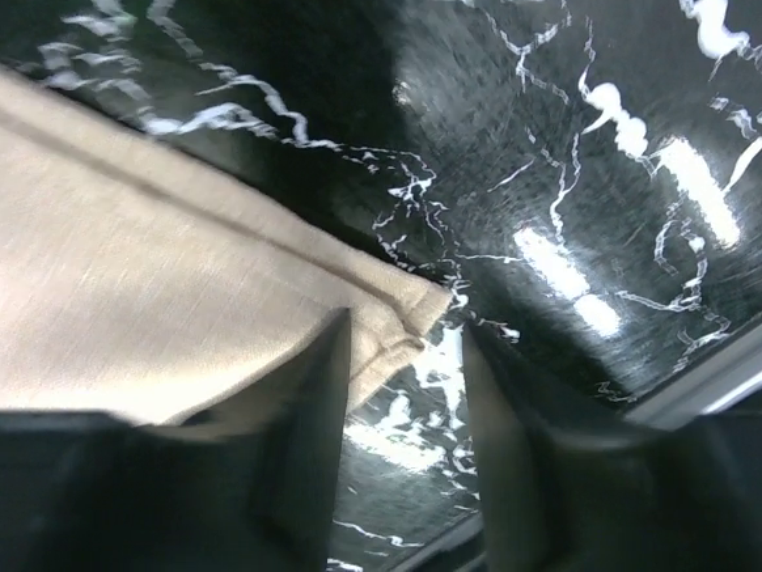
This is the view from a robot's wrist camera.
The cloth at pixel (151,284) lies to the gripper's left.
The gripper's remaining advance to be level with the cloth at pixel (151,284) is 0.006 m.
